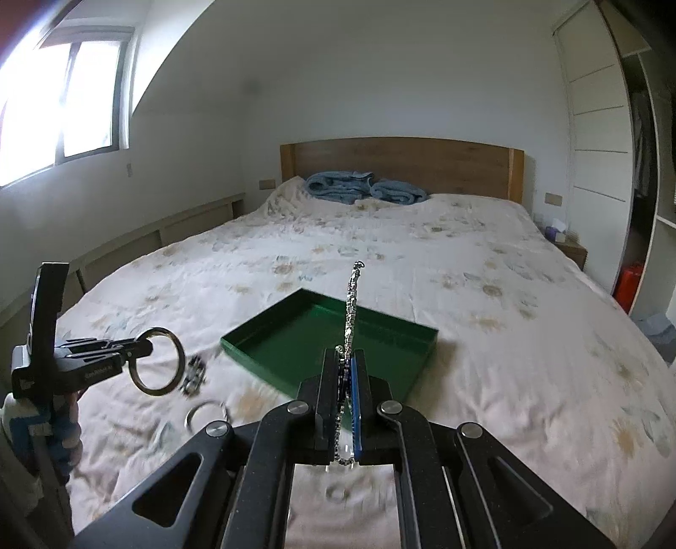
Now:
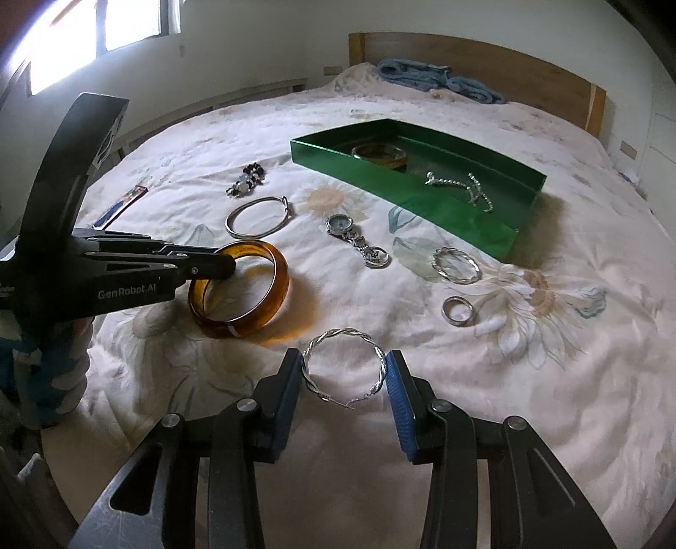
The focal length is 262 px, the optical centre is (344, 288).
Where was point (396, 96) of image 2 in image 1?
[323, 215]
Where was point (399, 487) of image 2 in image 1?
out of view
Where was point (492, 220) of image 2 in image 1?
hidden
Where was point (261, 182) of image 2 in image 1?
[203, 379]
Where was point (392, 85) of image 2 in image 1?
[320, 202]
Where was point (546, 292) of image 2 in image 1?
hidden
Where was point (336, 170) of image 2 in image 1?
[256, 374]
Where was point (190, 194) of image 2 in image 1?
[152, 385]
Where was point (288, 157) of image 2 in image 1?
[221, 348]
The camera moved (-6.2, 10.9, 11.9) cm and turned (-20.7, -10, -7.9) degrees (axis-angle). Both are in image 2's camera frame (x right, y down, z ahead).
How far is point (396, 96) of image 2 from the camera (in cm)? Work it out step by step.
Match in image 1: (323, 215)
Lens distortion: too large to triangulate
Depth ≈ 106.8 cm
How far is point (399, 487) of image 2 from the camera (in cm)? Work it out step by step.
Match in image 1: out of view, so can't triangulate
Depth ≈ 9.1 cm
